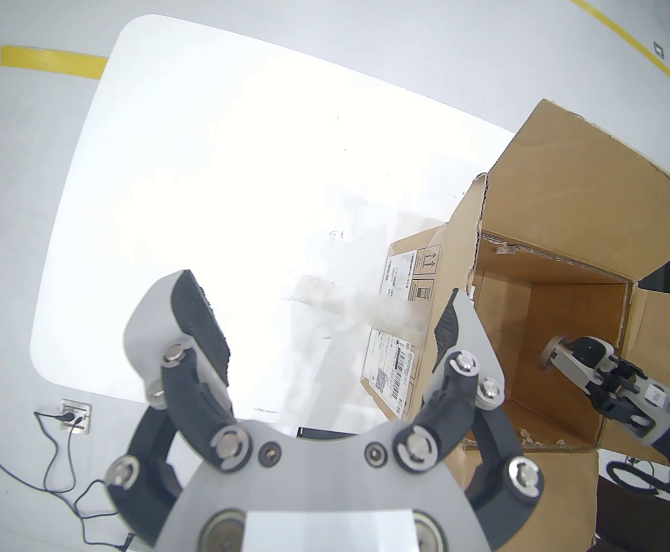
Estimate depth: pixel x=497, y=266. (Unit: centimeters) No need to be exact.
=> 38
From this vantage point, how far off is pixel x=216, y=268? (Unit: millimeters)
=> 375
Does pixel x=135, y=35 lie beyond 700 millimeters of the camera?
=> No
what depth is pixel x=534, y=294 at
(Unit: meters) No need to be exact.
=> 0.44
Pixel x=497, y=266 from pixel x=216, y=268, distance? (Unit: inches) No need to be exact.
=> 17
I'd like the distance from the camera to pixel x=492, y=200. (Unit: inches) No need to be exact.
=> 9
